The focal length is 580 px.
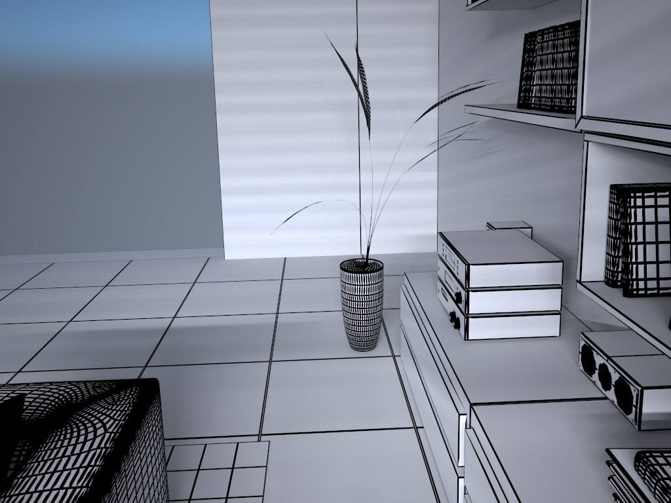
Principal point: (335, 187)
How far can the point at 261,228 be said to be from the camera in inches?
176

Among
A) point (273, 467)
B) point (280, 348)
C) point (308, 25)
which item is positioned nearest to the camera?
point (273, 467)

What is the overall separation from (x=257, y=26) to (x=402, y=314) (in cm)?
251

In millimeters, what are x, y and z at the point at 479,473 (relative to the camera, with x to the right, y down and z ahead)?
(355, 708, 1427)

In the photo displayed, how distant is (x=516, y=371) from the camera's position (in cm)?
176

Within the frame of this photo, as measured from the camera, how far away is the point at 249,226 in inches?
176

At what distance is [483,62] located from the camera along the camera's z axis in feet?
10.5

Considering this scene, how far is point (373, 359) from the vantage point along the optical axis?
2.81 metres

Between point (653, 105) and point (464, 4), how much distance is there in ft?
8.58

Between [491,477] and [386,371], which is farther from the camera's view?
[386,371]

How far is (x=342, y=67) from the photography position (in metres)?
4.28

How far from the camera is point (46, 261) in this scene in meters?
4.57

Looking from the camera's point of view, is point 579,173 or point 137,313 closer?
point 579,173

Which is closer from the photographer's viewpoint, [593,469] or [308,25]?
[593,469]

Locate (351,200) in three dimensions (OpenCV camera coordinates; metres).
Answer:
(0.12, 0.10, 4.46)

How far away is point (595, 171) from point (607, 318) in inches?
28.3

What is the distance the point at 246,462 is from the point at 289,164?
8.54 feet

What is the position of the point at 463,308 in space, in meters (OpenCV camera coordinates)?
(0.43, 0.41, 1.95)

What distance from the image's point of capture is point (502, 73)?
2.89 metres

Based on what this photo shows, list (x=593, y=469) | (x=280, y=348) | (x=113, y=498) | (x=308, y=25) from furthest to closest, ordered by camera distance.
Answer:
(x=308, y=25), (x=280, y=348), (x=593, y=469), (x=113, y=498)

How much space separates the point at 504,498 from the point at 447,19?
3.30m

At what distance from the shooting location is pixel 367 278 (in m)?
2.76

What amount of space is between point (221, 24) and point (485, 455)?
11.6ft
